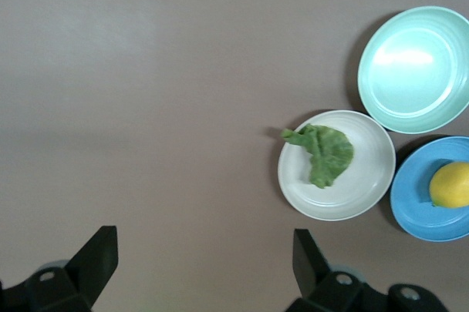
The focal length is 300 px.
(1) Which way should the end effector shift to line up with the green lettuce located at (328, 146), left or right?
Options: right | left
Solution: right
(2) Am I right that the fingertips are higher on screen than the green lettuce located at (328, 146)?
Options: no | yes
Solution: no
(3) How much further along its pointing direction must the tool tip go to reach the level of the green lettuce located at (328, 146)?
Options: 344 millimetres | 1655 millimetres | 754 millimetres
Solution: 344 millimetres
